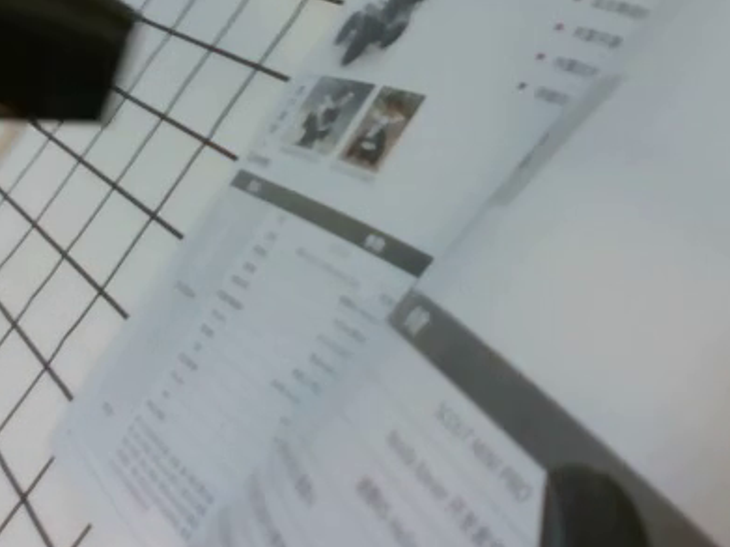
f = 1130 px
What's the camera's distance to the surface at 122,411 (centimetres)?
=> 42.5 centimetres.
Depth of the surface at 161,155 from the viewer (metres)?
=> 0.524 metres.
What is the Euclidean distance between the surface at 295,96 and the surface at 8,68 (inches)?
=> 9.5 inches.
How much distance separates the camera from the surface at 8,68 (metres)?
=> 0.215 metres.
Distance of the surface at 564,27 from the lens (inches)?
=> 13.6 inches.
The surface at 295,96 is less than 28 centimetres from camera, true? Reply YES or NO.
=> NO.
